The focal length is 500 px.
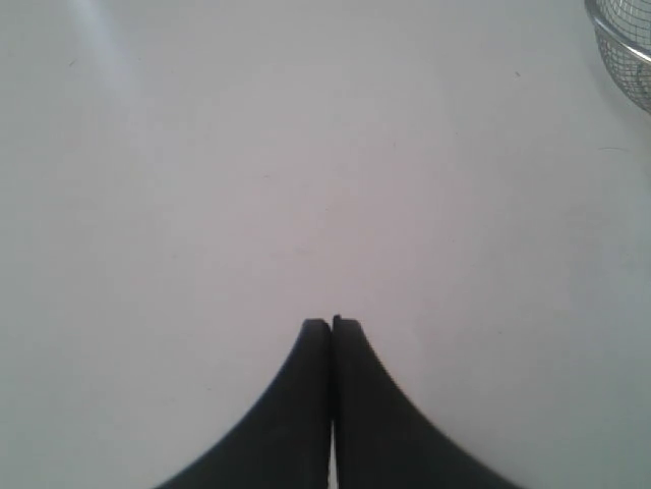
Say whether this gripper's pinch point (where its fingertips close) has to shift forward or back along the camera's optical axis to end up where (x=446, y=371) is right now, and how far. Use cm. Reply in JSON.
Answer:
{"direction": "forward", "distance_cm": 10.2}

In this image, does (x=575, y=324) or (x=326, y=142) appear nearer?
(x=575, y=324)

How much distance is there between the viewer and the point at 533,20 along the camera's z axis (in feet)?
1.38

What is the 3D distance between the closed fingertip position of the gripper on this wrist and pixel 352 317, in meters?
0.12

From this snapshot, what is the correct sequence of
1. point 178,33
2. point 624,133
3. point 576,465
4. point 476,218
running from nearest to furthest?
point 576,465
point 476,218
point 624,133
point 178,33

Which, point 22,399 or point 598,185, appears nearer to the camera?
point 22,399

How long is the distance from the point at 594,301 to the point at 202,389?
187 mm

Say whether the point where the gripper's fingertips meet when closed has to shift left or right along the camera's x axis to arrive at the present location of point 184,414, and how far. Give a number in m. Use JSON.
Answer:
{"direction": "left", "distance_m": 0.062}

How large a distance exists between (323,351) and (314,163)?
0.23m

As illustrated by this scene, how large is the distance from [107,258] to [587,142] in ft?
0.97

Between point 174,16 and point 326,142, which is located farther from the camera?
point 174,16

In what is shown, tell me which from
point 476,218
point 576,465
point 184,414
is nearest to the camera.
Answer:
point 576,465

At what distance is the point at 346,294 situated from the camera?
25.1 cm

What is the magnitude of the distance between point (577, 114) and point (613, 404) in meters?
0.20

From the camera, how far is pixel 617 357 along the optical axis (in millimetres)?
221

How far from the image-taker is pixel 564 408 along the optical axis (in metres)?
0.21

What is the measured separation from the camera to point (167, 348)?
0.779ft

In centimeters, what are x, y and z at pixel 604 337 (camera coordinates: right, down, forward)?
(12.6, 5.2, 22.8)

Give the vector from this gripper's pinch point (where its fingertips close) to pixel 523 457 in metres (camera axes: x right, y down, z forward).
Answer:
(0.075, 0.060, 0.076)

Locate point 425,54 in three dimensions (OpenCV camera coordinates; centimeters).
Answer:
(7.9, -13.1, 39.6)

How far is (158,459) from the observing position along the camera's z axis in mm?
204

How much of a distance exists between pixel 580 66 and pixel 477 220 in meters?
0.18

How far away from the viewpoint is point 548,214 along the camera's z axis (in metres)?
0.28

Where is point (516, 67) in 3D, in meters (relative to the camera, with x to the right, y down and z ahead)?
(0.142, -0.114, 0.376)

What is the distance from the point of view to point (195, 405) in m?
0.22

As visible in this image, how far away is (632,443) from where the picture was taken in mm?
197

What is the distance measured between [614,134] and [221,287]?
259 millimetres
